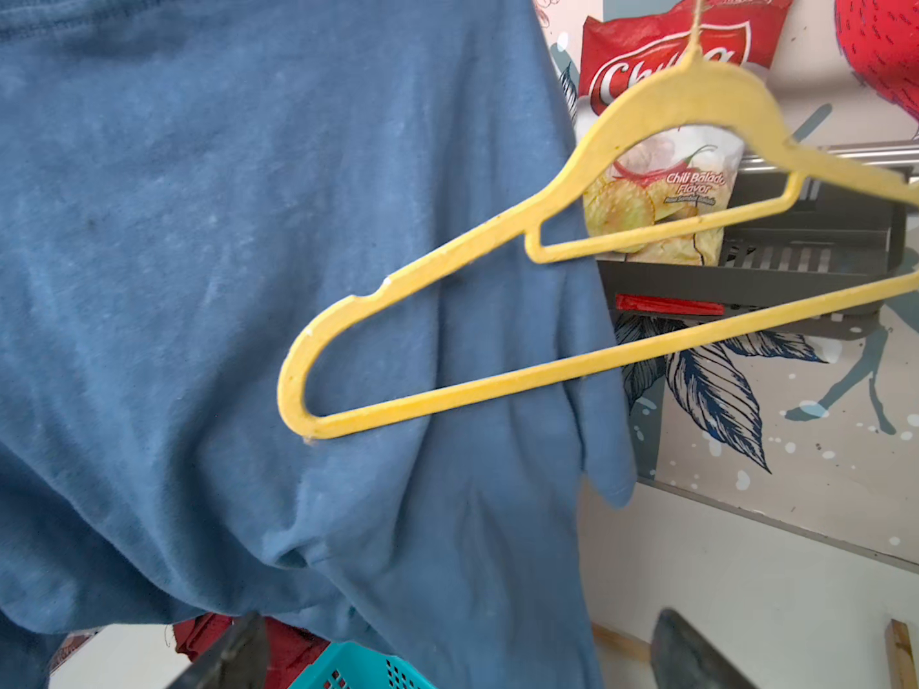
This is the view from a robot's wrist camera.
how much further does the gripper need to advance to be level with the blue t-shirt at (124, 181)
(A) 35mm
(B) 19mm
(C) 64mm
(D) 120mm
(D) 120mm
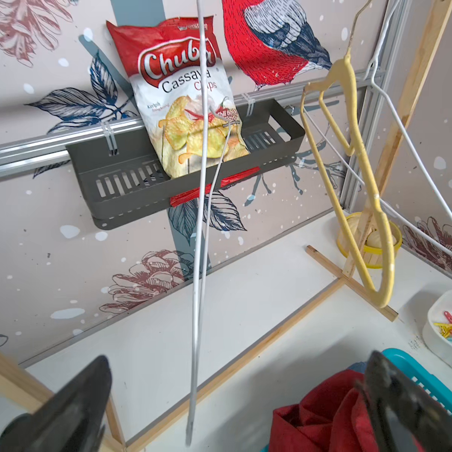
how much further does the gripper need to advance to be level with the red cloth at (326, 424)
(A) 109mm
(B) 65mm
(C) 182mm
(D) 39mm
(A) 109mm
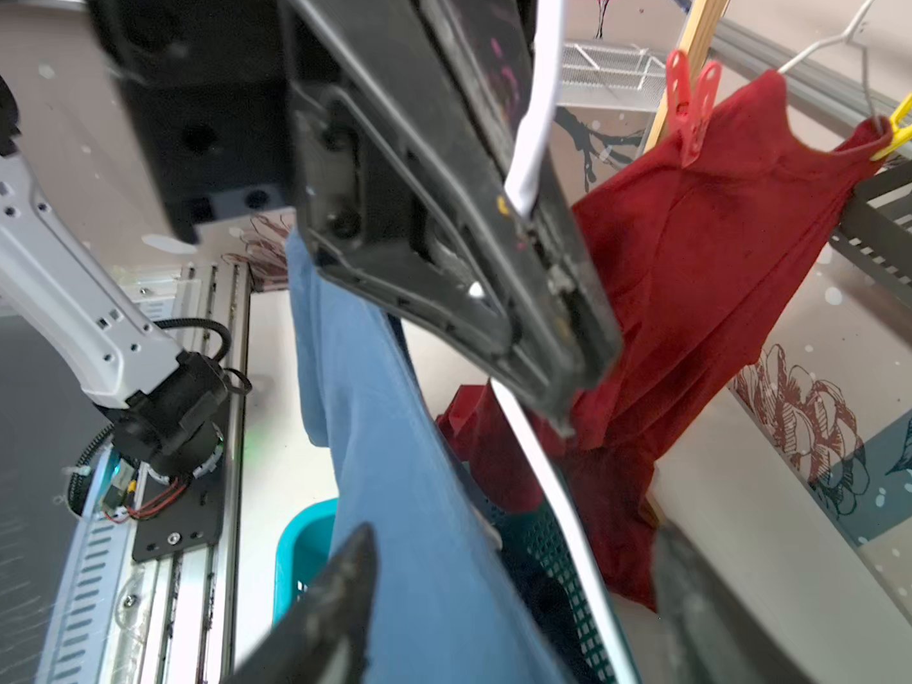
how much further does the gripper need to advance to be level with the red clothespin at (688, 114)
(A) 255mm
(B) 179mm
(B) 179mm
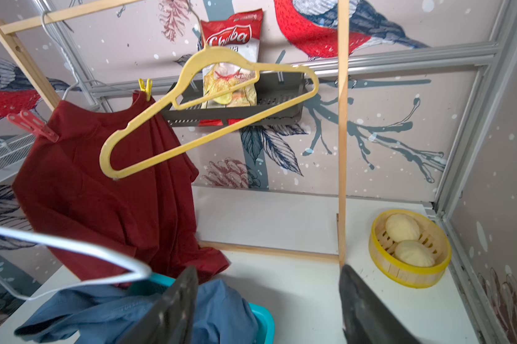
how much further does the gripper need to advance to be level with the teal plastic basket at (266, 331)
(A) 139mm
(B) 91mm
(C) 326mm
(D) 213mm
(A) 139mm
